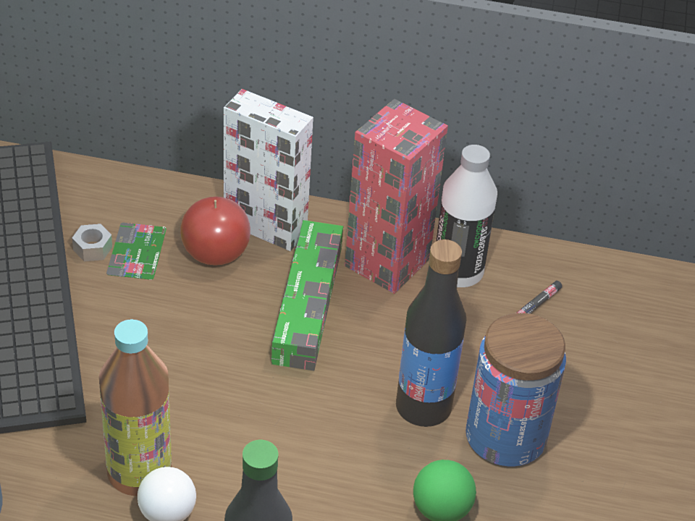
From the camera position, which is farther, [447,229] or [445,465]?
[447,229]

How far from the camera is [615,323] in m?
1.76

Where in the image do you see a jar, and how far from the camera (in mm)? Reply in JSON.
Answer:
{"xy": [515, 388], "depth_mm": 1512}

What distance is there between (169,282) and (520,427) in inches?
17.68

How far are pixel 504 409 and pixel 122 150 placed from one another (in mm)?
939

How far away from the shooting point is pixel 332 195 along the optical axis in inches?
89.07

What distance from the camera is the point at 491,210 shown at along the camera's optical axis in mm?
1713

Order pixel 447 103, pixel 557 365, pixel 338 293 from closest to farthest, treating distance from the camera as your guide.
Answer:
pixel 557 365, pixel 338 293, pixel 447 103

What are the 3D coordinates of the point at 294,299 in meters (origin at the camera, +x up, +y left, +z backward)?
(-0.043, 0.058, -1.701)

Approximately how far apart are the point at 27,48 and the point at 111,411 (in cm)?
86.8

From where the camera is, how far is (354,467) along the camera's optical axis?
1.59 m

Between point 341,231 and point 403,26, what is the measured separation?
376 mm

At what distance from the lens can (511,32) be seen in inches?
78.86

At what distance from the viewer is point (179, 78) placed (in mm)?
2165

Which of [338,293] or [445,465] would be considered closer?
[445,465]

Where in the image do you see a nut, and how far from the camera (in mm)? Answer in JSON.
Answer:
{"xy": [92, 236], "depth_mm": 1793}

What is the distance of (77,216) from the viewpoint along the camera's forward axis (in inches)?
71.91

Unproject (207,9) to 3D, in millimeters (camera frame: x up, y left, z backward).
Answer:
(334, 186, -2072)

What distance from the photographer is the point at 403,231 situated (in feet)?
5.58
